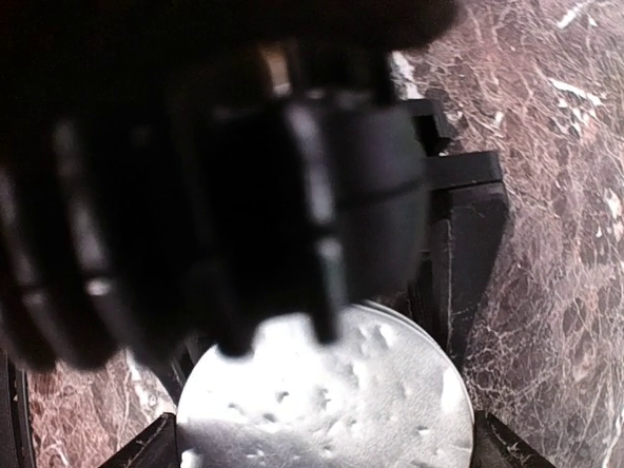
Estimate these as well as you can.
[request] lateral/vertical alignment correction for the round grey lid at pixel (359, 421)
[reply] Right 0.9 cm / up 1.2 cm.
